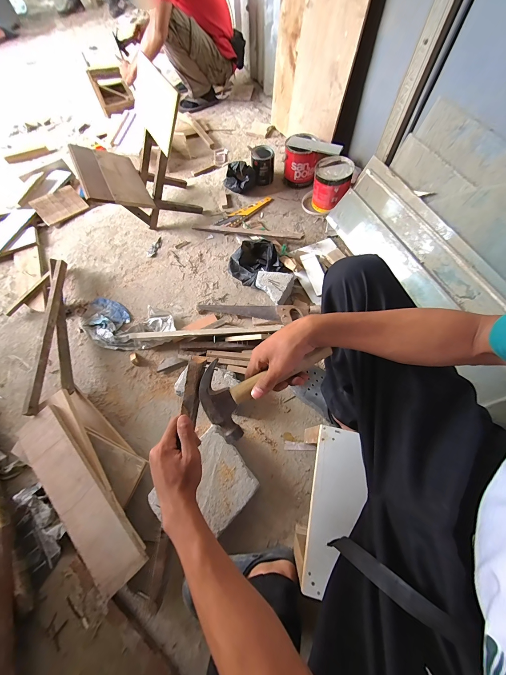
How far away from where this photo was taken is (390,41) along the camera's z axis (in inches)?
28.64

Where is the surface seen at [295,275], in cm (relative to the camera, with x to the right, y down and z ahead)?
(16.2, -23.5, 95.7)

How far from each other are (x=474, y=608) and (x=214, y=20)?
222.0 cm

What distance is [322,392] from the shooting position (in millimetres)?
689

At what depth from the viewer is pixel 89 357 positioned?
89.1 centimetres

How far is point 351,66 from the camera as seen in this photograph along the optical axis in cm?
85.8

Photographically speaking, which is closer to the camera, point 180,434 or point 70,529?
point 180,434

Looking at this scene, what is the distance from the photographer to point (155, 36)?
1184mm

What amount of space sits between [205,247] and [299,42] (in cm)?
95.4

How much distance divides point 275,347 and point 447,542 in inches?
11.88

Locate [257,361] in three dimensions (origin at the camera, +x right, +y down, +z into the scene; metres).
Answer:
(0.006, 0.036, 0.375)

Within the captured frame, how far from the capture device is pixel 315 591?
0.44 m

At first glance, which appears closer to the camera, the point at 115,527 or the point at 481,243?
the point at 115,527

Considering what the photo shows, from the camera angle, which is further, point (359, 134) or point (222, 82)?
point (222, 82)

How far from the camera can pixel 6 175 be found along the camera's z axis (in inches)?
56.59

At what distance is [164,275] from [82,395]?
52.7cm

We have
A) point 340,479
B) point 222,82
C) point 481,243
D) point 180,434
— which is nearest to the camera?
point 180,434

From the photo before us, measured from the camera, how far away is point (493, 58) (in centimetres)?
63.4

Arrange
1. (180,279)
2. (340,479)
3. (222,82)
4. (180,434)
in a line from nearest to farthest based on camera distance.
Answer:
(180,434)
(340,479)
(180,279)
(222,82)

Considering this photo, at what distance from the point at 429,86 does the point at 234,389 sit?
99.1 cm

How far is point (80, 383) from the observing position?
846 mm

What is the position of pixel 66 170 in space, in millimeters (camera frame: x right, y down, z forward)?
(-936, -835, 1256)

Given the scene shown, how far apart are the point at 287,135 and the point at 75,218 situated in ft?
3.78
